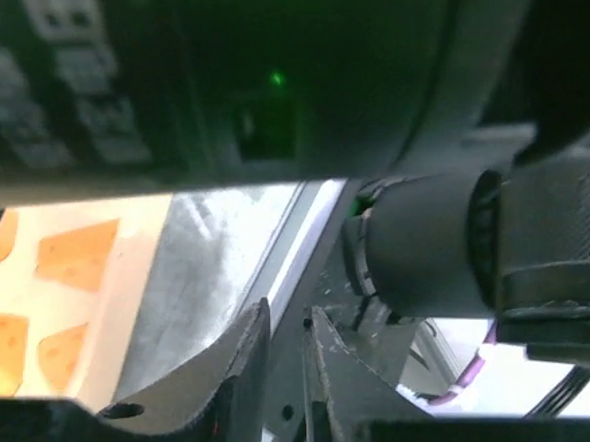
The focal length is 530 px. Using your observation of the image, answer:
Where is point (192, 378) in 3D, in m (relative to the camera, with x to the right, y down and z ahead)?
(-0.018, 0.027, 0.090)

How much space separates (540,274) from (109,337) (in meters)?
0.131

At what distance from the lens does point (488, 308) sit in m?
0.194

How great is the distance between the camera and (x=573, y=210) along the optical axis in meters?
0.140

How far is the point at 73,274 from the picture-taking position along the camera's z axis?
0.156 m

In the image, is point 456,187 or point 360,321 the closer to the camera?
point 456,187

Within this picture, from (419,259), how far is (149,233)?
0.103 meters

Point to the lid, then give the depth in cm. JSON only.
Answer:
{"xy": [39, 292], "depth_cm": 14.9}

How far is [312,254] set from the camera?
0.738 ft

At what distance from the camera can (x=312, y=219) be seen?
230 millimetres

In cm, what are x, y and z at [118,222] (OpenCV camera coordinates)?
(-5.5, 0.1, 16.7)

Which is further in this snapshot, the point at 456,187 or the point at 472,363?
the point at 472,363

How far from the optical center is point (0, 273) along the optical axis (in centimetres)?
14.3

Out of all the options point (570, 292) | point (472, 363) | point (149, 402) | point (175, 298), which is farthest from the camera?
point (472, 363)

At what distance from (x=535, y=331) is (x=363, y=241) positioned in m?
0.090

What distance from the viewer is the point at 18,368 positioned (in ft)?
0.469

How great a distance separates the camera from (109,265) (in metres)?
0.163
